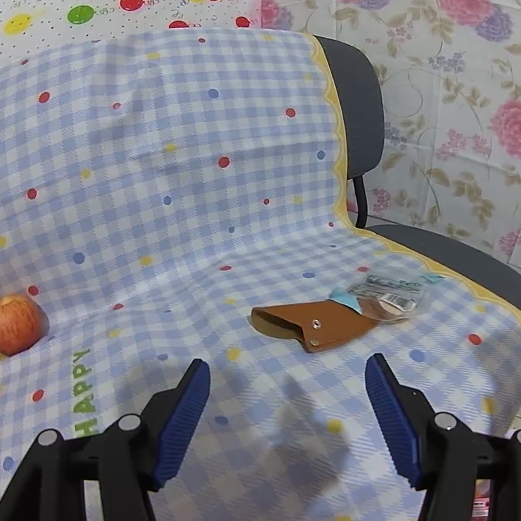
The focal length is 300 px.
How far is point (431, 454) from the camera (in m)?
0.06
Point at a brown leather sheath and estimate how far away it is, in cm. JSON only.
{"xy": [324, 325], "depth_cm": 25.4}
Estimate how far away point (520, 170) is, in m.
0.41
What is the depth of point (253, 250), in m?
0.43
